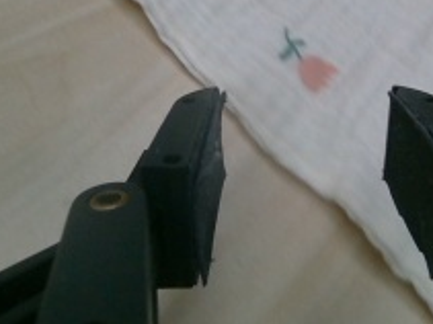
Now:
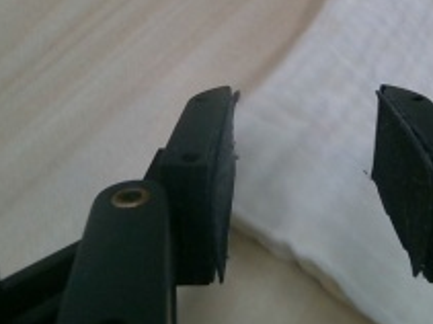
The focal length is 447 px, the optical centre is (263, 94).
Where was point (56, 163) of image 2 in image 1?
hidden
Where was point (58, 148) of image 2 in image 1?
hidden
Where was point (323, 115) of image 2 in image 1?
hidden
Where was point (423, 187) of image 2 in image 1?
on the gripper
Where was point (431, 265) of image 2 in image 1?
on the gripper
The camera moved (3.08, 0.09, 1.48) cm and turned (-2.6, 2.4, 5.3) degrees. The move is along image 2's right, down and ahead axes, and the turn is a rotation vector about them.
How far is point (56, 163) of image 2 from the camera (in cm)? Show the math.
Match in image 1: hidden, so can't triangulate
Estimated depth ~ 13.3 cm
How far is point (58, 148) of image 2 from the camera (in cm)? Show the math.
Match in image 1: hidden, so can't triangulate
Estimated depth ~ 13.5 cm
